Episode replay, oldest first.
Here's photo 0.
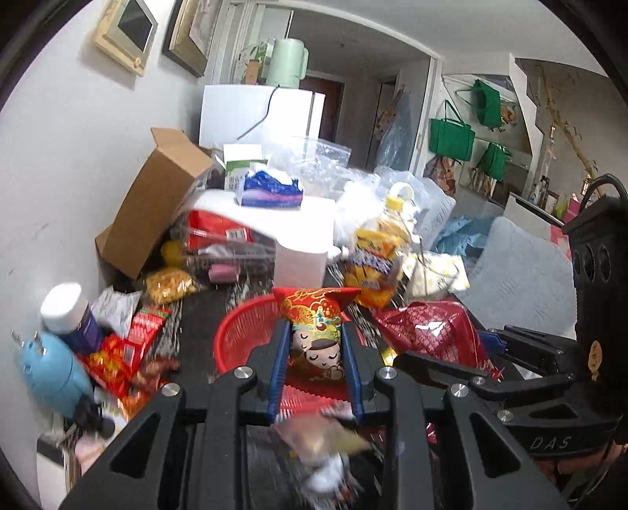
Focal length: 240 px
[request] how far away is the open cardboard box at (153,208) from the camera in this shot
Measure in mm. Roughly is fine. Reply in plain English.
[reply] The camera is 312 mm from the open cardboard box at (153,208).
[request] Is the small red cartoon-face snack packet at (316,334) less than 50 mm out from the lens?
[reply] No
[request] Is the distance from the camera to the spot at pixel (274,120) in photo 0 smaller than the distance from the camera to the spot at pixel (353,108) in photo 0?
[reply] Yes
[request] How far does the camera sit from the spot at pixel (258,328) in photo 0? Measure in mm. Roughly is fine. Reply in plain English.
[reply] 324 mm, roughly.
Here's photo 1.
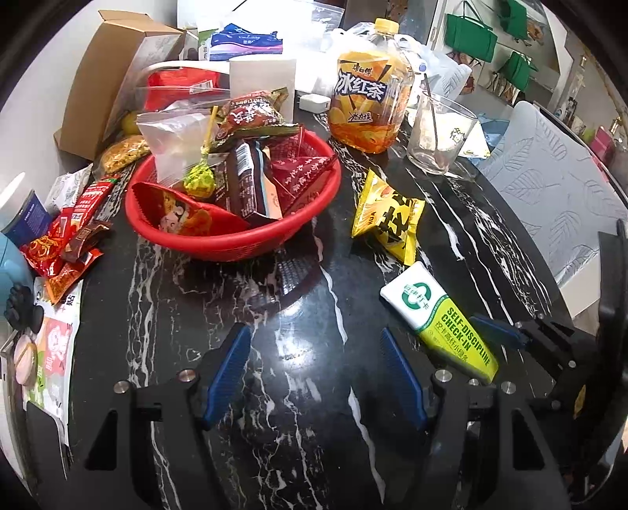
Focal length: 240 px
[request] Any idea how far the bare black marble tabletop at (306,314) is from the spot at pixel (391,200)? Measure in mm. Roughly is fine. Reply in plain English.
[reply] ~119 mm
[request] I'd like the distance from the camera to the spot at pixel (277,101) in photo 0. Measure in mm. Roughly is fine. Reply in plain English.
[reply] Approximately 791 mm.
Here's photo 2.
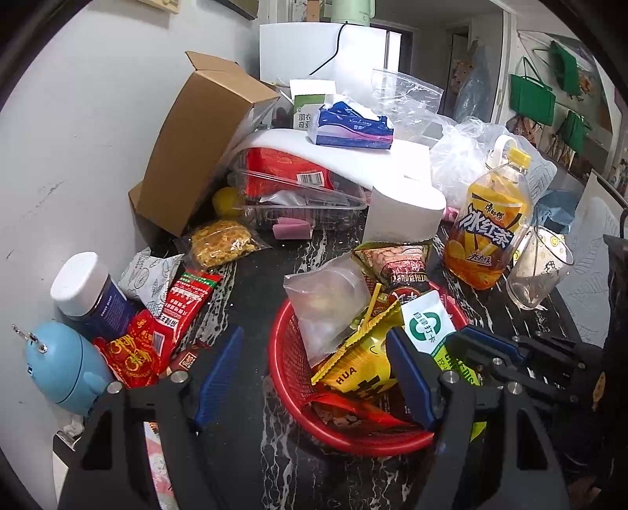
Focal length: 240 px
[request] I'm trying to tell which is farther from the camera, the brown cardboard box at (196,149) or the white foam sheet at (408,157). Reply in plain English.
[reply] Looks like the white foam sheet.
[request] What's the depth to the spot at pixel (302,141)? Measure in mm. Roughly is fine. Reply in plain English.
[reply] It's 365 mm away.
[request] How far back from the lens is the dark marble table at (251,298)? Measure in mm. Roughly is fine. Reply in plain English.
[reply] About 275 mm from the camera.
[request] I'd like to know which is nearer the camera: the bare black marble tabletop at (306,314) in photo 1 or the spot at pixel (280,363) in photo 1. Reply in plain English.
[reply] The spot at pixel (280,363) in photo 1 is nearer.
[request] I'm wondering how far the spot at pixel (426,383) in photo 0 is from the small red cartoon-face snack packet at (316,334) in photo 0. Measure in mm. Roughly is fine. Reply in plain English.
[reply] It comes to 64 mm.
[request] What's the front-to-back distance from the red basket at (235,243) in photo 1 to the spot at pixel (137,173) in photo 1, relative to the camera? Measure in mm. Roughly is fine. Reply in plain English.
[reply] Close to 29 mm.
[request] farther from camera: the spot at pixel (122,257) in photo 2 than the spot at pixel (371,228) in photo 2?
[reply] Yes
